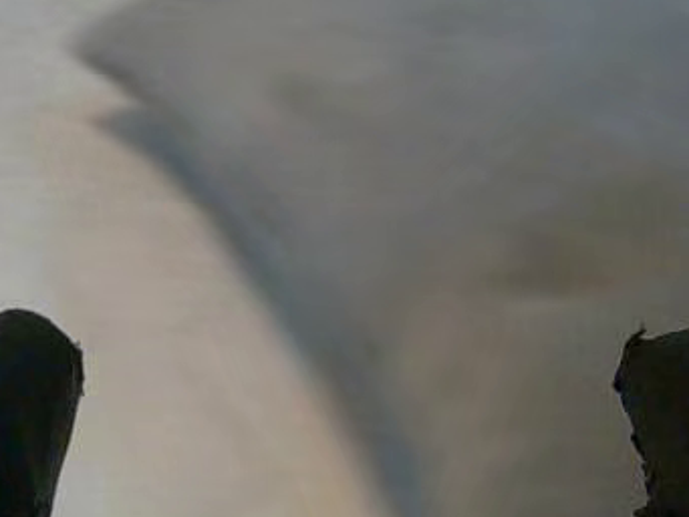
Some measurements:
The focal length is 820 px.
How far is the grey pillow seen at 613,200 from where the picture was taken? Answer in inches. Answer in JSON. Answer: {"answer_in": 8.1}
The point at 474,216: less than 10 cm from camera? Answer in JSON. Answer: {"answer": false}
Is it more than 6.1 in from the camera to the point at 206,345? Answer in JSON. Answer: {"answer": true}
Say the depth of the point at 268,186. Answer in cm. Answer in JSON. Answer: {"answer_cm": 29.5}
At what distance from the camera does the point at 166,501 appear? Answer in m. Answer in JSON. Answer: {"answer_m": 0.292}
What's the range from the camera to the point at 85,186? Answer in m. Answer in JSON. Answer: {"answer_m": 0.440}
